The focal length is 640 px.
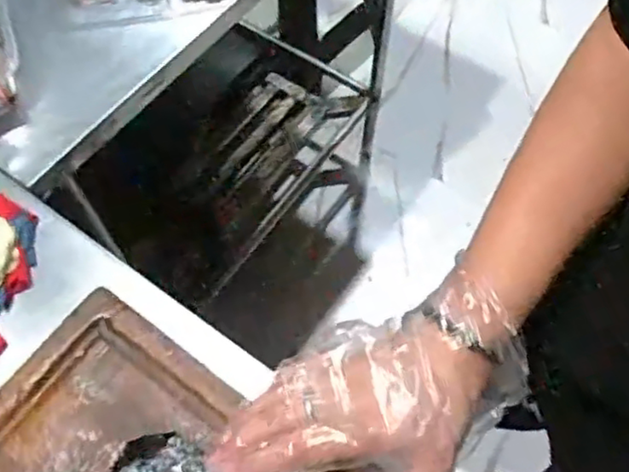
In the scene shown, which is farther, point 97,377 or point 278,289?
point 278,289

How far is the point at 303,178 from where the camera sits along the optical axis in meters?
1.35

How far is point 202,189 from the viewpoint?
1272 millimetres

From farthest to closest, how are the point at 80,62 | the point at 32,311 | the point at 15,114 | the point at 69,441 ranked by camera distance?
the point at 80,62 → the point at 15,114 → the point at 32,311 → the point at 69,441

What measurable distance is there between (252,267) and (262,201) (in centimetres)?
14.1

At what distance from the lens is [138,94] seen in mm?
589

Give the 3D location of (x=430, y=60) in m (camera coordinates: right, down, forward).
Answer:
(0.312, -0.470, 1.694)

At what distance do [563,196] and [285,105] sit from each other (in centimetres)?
98.2

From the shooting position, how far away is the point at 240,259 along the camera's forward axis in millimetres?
1348

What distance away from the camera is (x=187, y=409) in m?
0.41

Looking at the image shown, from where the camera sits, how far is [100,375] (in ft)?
1.37

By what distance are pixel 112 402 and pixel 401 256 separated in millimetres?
1015

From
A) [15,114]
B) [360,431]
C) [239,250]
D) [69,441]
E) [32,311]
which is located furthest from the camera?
[239,250]

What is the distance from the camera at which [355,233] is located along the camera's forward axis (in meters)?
1.43

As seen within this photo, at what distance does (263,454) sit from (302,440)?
2.3 cm

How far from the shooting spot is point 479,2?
1.77m

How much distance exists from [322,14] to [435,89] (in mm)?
374

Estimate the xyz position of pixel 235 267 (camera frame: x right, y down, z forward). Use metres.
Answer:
(-0.163, 0.063, 1.338)

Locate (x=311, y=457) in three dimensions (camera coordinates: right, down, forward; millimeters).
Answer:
(-2, 122, 364)

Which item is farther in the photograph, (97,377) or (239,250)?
(239,250)

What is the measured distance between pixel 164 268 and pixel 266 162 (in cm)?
29.1

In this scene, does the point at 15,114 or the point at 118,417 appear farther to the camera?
the point at 15,114

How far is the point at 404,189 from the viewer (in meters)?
1.38
